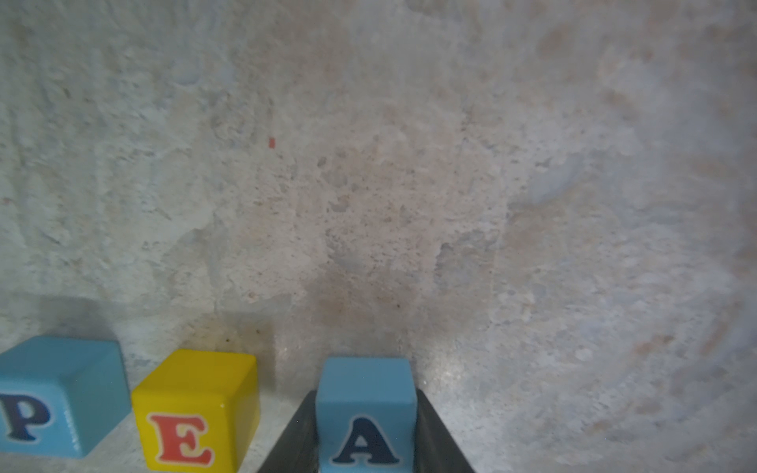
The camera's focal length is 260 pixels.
Query: How far would the fingers have to move in a straight line to touch the block (cm)?
Result: 2.4 cm
